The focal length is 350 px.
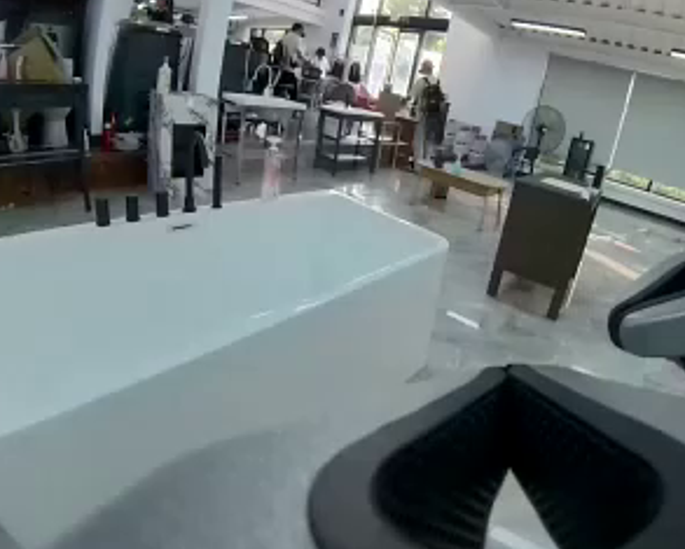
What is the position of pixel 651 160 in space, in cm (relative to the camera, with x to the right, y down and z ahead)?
(442.1, -159.0, 363.7)

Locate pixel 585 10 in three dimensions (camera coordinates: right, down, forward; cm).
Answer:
(289.9, -347.5, 301.0)

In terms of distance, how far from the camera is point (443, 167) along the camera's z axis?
3.37 meters

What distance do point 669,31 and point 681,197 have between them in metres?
2.54

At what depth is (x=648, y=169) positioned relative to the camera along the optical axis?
3.70 metres

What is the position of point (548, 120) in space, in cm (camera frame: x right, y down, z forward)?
(300.2, -234.3, 438.0)

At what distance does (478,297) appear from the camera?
214.2 cm

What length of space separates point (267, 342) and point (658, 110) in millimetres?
5720

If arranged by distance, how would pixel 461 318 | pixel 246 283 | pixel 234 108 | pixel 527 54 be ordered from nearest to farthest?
pixel 246 283
pixel 461 318
pixel 234 108
pixel 527 54

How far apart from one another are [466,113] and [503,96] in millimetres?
725

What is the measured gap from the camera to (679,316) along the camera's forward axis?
0.12m

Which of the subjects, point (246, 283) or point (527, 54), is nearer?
point (246, 283)

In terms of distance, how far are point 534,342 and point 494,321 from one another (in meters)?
0.26

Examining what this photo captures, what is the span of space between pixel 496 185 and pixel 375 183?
1.59 metres

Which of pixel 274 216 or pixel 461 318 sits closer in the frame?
pixel 274 216

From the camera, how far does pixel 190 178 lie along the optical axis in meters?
1.29

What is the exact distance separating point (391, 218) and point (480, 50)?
196.86 inches

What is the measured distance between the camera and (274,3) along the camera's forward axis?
6.44 meters

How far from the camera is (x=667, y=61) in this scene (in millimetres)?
2930

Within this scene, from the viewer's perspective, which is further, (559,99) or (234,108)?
(559,99)

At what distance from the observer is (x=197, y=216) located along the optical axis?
4.413 ft

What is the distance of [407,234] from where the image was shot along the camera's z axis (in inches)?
57.84

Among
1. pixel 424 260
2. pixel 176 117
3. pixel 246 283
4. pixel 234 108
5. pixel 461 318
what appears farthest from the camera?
pixel 234 108
